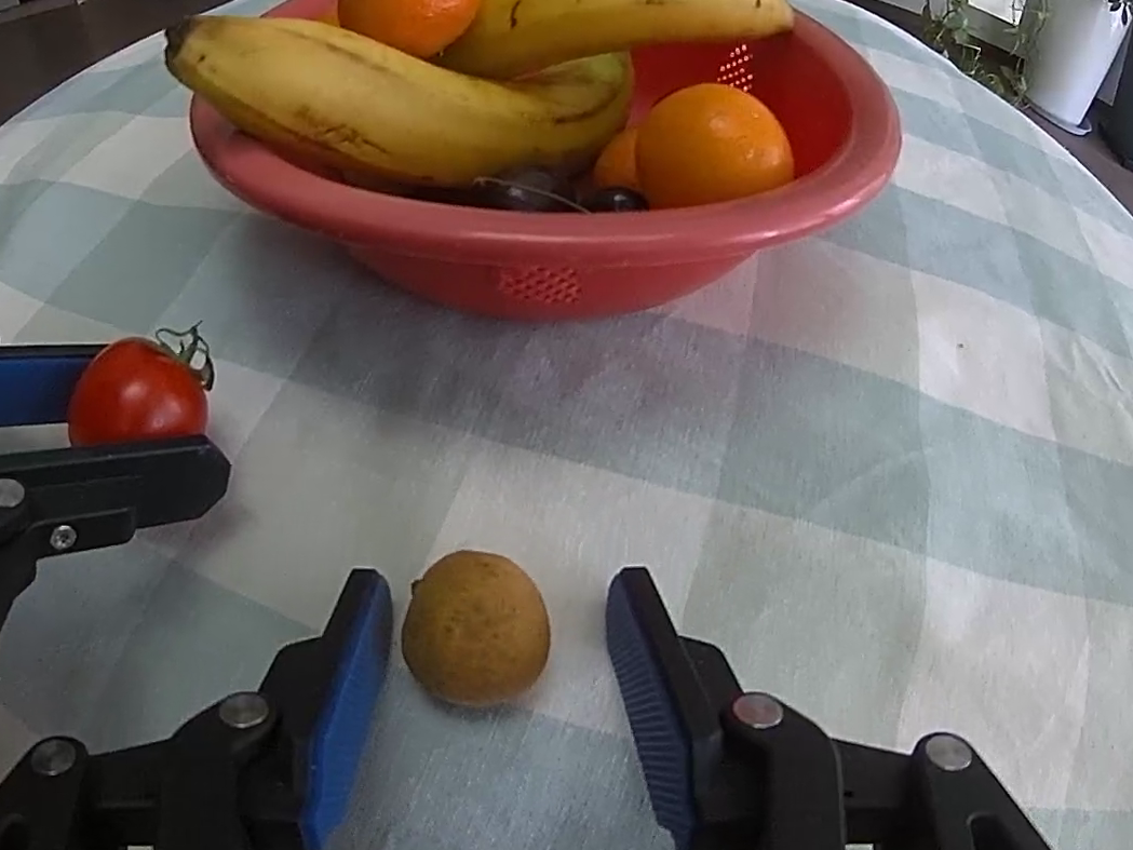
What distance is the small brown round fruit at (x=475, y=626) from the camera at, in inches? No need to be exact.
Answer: 4
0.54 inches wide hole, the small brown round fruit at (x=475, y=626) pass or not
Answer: No.
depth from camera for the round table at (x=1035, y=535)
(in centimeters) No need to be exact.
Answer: 13
